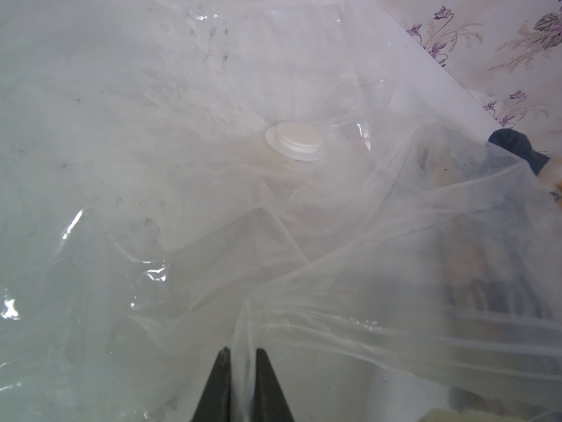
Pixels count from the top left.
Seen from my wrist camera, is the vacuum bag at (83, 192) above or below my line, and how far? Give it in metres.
up by 0.035 meters
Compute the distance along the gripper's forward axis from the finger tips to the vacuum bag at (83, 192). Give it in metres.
roughly 0.076 meters
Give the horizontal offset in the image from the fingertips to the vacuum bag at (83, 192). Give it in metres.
left by 0.095 meters
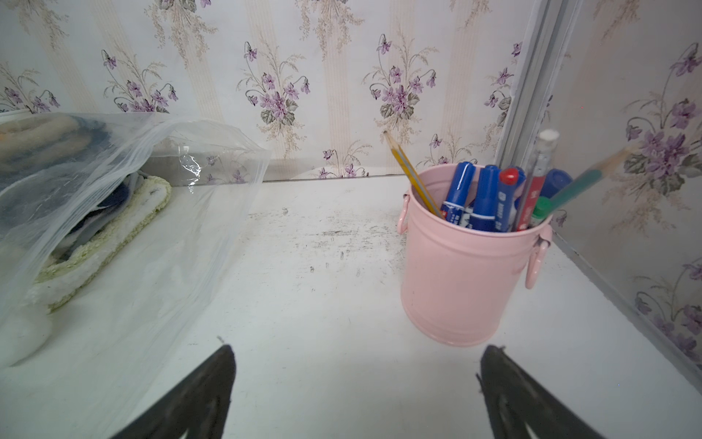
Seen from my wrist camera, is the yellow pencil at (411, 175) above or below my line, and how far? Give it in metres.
up by 0.031 meters
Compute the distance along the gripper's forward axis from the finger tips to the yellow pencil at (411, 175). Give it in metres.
roughly 0.120 meters
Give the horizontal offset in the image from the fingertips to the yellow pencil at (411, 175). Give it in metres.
right by 0.044 meters
